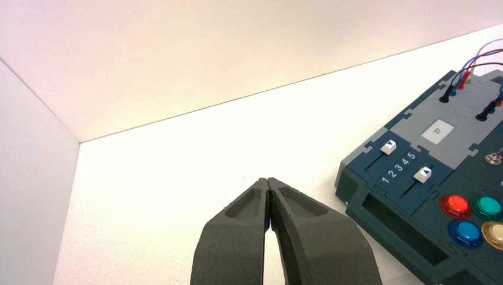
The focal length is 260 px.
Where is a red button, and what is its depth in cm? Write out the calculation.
Pixel: (455, 205)
Endpoints: (455, 195), (455, 218)
Apparent span = 218 - 195 = 23 px
Real span ≈ 2.8 cm
Distance from the camera = focal length * real span / apparent span = 260 * 2.8 / 23 = 31.7 cm
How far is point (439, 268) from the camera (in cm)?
27.9
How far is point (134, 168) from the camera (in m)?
0.483
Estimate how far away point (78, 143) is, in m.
0.554
